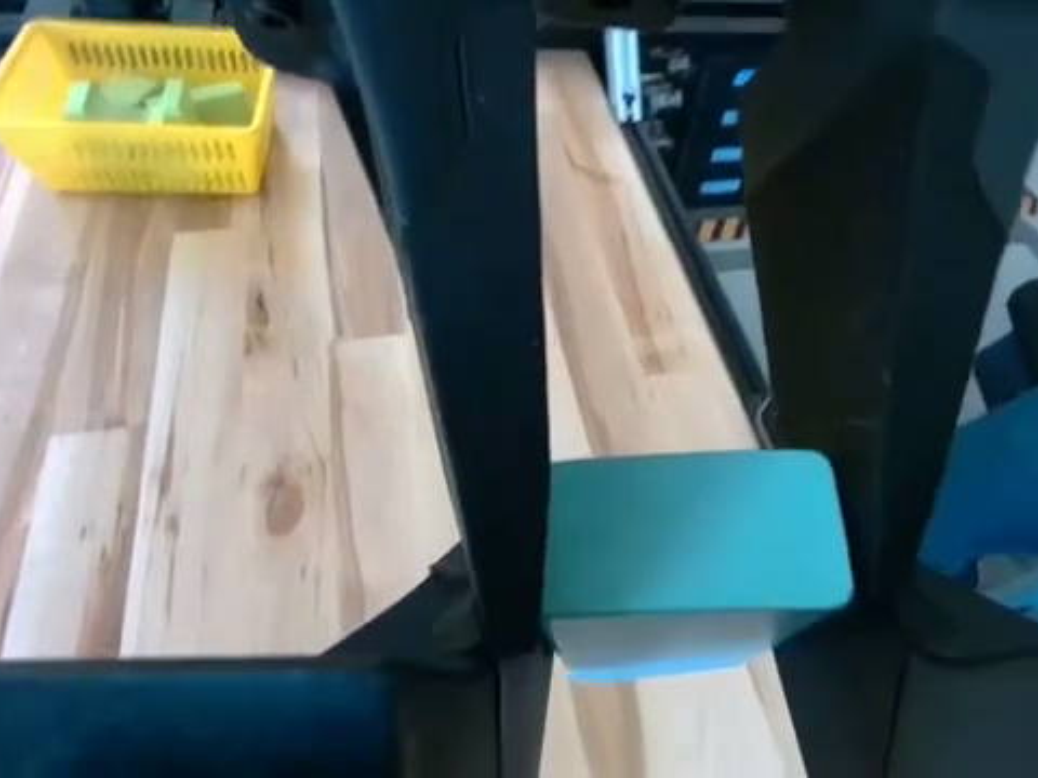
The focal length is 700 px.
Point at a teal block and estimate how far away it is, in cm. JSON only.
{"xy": [697, 541], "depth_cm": 7.0}
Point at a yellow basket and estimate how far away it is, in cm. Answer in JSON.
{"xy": [85, 154], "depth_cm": 41.3}
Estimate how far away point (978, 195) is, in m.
0.069
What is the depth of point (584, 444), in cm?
38.3
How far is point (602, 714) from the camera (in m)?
0.304
